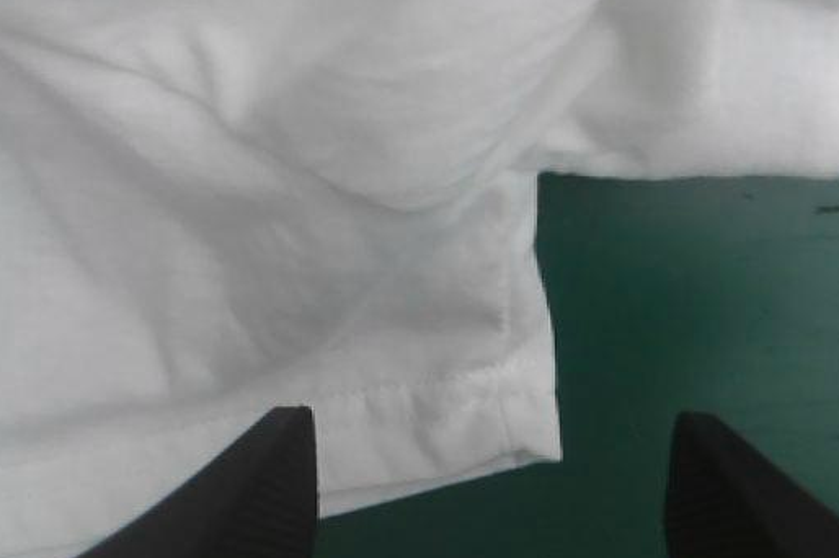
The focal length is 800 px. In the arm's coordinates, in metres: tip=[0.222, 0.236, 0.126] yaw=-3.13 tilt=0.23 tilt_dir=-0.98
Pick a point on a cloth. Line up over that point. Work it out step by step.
Cloth: at (160, 80)
Going straight down, the gripper lands at: (513, 387)
Error right in the image ≈ -0.067 m
Error up in the image ≈ 0.058 m
Image right, in the arm's axes = (cos(yaw), sin(yaw)) = (cos(-3.13), sin(-3.13)) = (-1.000, -0.012)
Image up, in the arm's axes = (-sin(yaw), cos(yaw)) = (0.012, -1.000)
Move = error right · image right + error up · image up = -0.067 · (-1.000, -0.012) + 0.058 · (0.012, -1.000) = (0.068, -0.057) m
Target = tip + move = (0.222, 0.236) + (0.068, -0.057) = (0.290, 0.179) m
Length of the move = √(0.068² + (-0.057)²) = 0.089 m
Lined up to begin with (within 0.02 m)? 0.089 ≥ 0.02, so no
